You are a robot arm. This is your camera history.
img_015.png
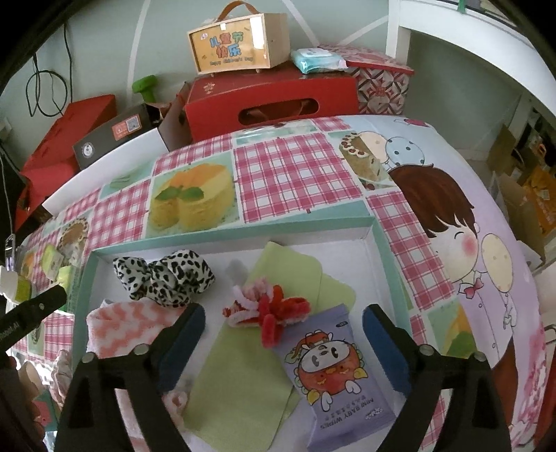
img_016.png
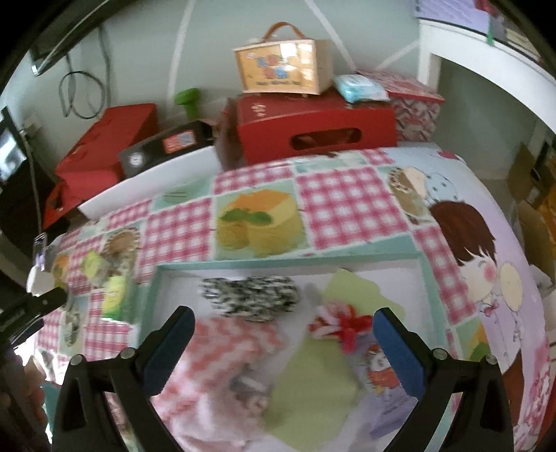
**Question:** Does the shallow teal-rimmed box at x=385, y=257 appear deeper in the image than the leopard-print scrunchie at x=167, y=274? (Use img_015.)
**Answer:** Yes.

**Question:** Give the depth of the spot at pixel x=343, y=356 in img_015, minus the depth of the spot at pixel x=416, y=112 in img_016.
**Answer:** -26.1 centimeters.

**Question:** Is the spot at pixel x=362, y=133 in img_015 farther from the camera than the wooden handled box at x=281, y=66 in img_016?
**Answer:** No.

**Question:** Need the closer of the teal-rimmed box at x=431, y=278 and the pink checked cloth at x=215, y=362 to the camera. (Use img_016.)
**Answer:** The pink checked cloth.

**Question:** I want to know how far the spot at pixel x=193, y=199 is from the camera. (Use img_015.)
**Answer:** 22.1 centimeters.

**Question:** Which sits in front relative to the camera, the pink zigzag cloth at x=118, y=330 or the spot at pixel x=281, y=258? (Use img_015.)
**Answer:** The pink zigzag cloth at x=118, y=330.

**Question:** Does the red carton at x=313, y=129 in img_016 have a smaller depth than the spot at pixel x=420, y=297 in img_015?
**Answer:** No.

